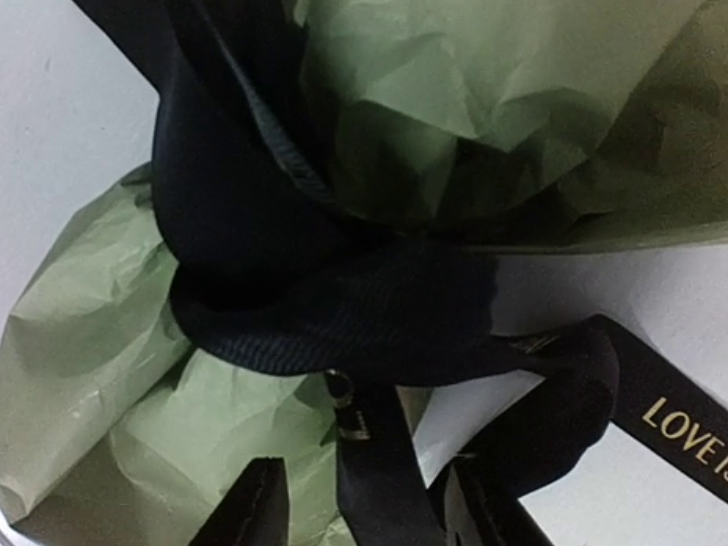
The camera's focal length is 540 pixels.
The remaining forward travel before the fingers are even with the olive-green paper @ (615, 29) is 9 mm.
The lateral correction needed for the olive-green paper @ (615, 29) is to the right.
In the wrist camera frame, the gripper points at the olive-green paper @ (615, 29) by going up.
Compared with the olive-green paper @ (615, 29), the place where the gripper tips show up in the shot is lower.
